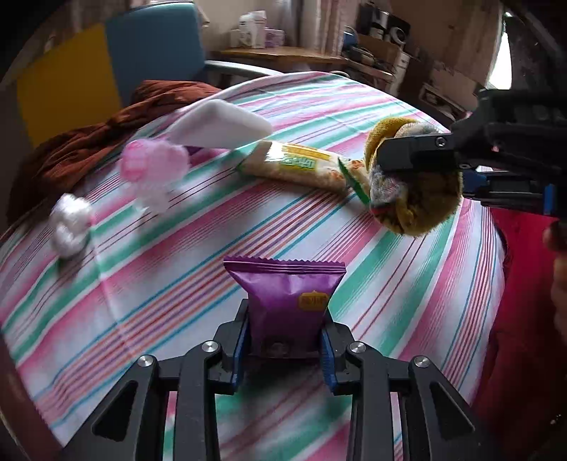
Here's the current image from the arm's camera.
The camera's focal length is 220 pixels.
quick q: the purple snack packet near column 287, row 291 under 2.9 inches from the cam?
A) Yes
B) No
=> B
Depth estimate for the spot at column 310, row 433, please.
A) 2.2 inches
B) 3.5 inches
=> B
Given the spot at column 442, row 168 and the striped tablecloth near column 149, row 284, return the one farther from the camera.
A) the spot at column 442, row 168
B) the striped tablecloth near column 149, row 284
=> B
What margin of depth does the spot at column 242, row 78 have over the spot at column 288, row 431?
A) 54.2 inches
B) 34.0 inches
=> B
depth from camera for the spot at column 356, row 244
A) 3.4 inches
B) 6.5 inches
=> B
